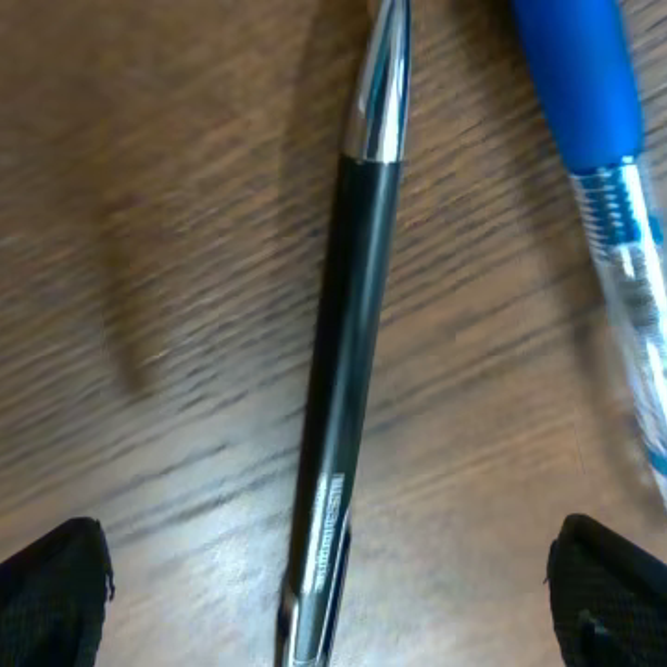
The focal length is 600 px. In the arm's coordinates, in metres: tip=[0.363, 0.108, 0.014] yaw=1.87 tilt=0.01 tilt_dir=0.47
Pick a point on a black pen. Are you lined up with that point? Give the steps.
Black pen: pixel (360, 230)
Where the gripper would land: (333, 487)
Gap right in the picture ~ 0.004 m
Gap up in the picture ~ 0.046 m
Picture right, in the arm's axes = (cos(yaw), sin(yaw)) = (cos(1.87), sin(1.87)) = (-0.295, 0.956)
Picture up, in the arm's axes = (-sin(yaw), cos(yaw)) = (-0.956, -0.295)
Move = gap right * picture right + gap up * picture up = 0.004 * (-0.295, 0.956) + 0.046 * (-0.956, -0.295) = (-0.045, -0.010) m
New position = tip + move = (0.363, 0.108) + (-0.045, -0.010) = (0.318, 0.098) m
Length of the move = sqrt((-0.045)**2 + (-0.010)**2) = 0.046 m
Lined up (within 0.02 m)? 0.046 >= 0.02, so no
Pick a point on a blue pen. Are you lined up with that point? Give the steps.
Blue pen: pixel (569, 28)
Where the gripper would land: (333, 487)
Gap right in the picture ~ 0.029 m
Gap up in the picture ~ 0.074 m
Picture right, in the arm's axes = (cos(yaw), sin(yaw)) = (cos(1.87), sin(1.87)) = (-0.295, 0.956)
Picture up, in the arm's axes = (-sin(yaw), cos(yaw)) = (-0.956, -0.295)
Move = gap right * picture right + gap up * picture up = 0.029 * (-0.295, 0.956) + 0.074 * (-0.956, -0.295) = (-0.079, 0.006) m
New position = tip + move = (0.363, 0.108) + (-0.079, 0.006) = (0.284, 0.114) m
Length of the move = sqrt((-0.079)**2 + 0.006**2) = 0.079 m
Lined up (within 0.02 m)? 0.079 >= 0.02, so no
